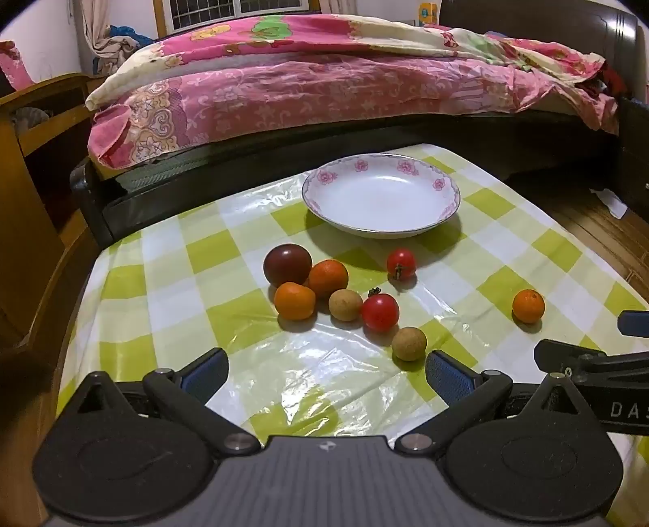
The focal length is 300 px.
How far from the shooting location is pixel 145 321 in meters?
0.246

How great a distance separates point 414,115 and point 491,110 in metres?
0.207

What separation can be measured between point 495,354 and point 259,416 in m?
0.182

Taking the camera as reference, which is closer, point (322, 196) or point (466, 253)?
point (466, 253)

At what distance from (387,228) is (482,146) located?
400mm

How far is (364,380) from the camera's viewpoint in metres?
0.204

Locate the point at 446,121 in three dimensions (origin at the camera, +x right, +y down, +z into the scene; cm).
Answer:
(21.6, -28.4, 45.4)

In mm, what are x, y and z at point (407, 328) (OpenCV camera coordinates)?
(59, 35, 210)

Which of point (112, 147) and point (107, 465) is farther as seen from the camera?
point (112, 147)

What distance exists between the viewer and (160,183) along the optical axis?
34.9 cm

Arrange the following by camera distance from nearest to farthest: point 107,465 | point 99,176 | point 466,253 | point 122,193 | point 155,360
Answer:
point 107,465, point 155,360, point 466,253, point 99,176, point 122,193

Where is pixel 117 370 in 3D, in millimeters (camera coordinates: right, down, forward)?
(-172, 74, 198)

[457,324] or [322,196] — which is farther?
[322,196]

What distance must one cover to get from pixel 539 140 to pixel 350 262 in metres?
0.711

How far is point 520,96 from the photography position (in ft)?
1.542

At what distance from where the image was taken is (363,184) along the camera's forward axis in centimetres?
37.7

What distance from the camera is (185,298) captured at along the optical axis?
26.7 centimetres

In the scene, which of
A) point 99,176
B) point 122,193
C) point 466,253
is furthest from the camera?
point 122,193

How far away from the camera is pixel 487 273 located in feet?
0.870

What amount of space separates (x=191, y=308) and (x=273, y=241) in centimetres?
11.5

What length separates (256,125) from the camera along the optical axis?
1.177ft

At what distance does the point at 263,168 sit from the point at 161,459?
0.398 m

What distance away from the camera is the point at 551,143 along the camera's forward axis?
617 millimetres
